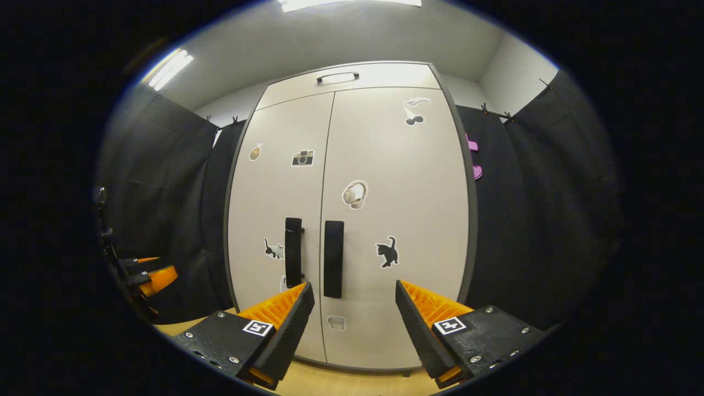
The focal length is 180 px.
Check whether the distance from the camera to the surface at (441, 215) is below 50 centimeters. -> Yes.
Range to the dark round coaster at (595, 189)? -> Not in this picture.
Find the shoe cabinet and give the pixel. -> (352, 165)
